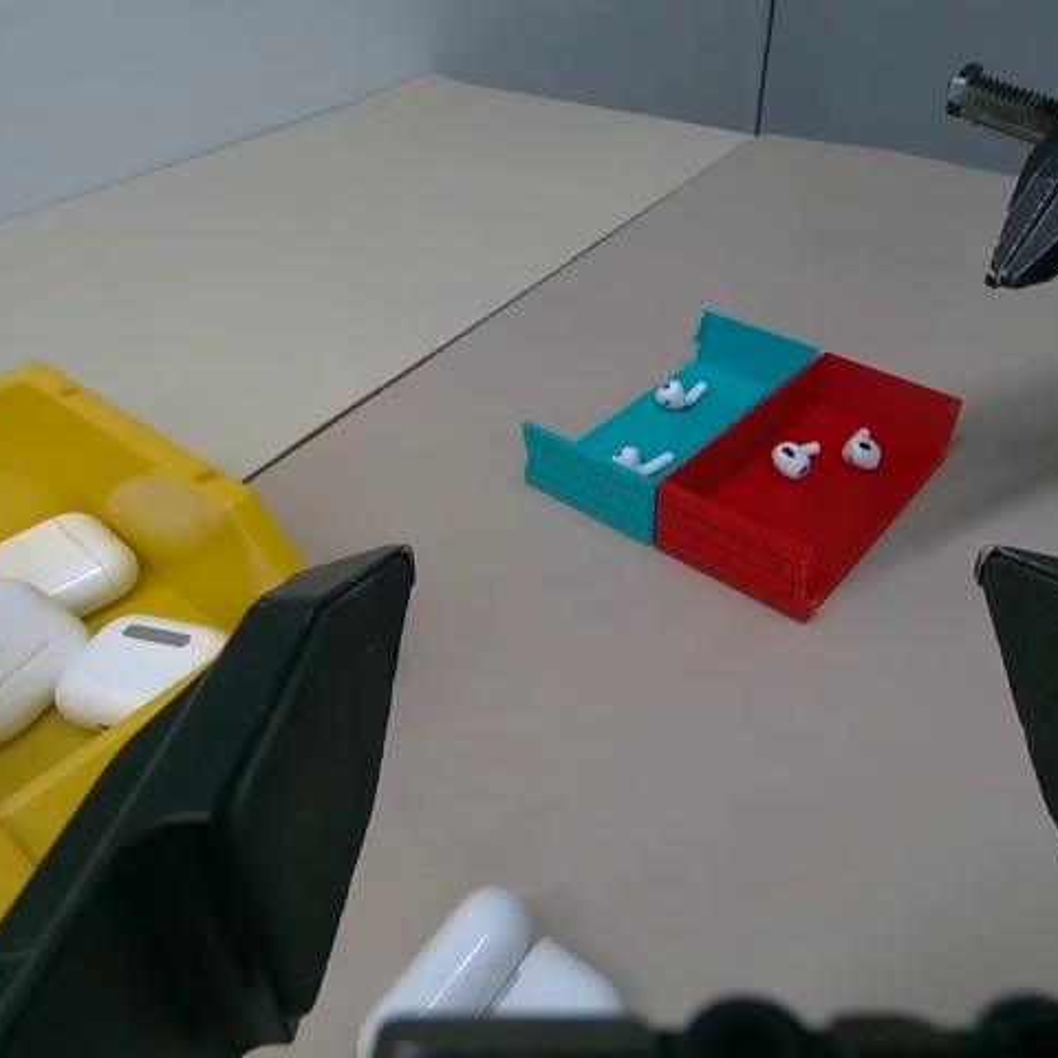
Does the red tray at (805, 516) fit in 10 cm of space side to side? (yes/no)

Yes

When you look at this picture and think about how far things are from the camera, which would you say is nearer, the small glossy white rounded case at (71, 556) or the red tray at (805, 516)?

The small glossy white rounded case

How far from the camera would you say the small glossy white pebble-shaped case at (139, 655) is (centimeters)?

Approximately 27.0 cm

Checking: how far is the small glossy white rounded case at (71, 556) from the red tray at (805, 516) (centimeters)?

Approximately 28.3 cm

